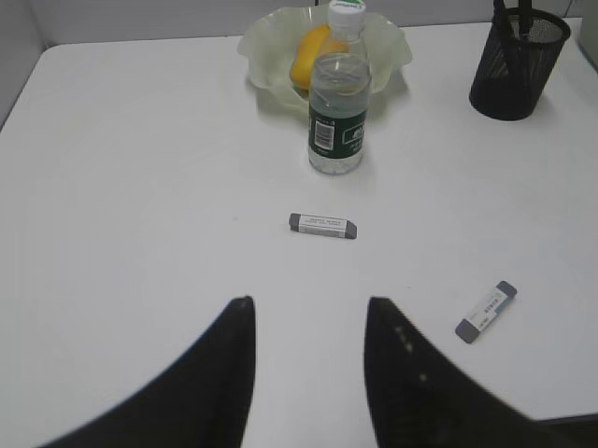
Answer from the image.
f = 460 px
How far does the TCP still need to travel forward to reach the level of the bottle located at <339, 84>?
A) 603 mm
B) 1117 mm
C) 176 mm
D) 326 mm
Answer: D
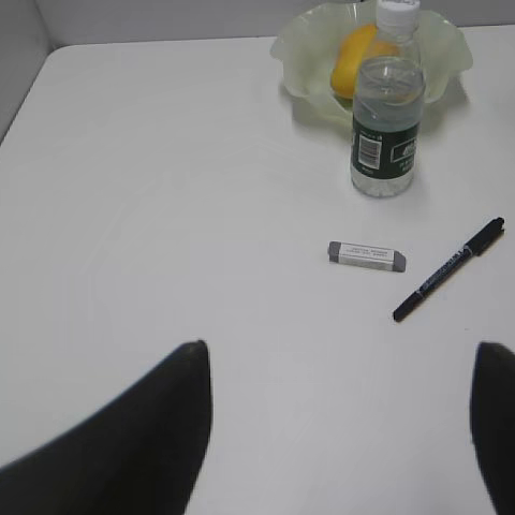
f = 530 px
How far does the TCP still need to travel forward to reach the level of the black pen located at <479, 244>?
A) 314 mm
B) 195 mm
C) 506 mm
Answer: A
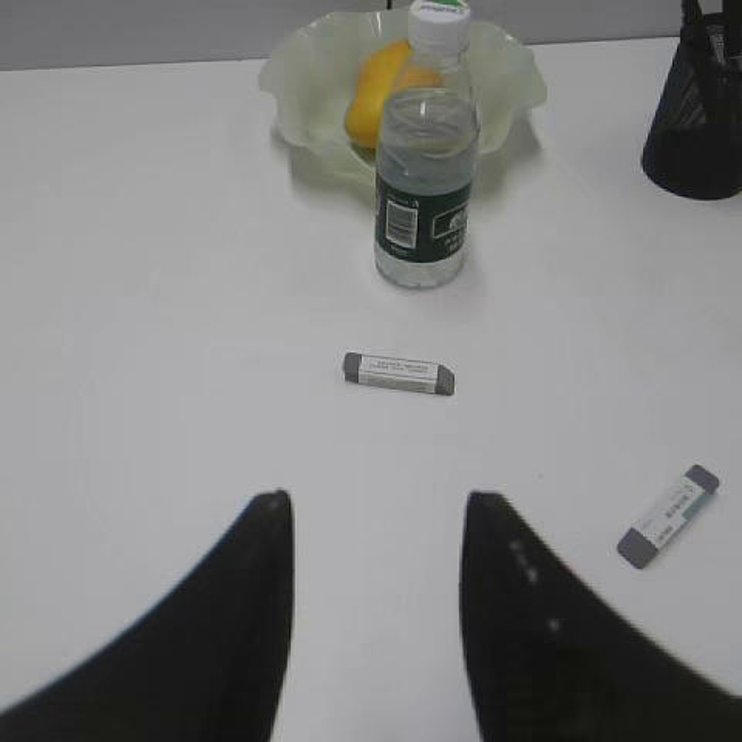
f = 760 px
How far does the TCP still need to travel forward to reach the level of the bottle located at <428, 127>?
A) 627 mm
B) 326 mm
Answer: B
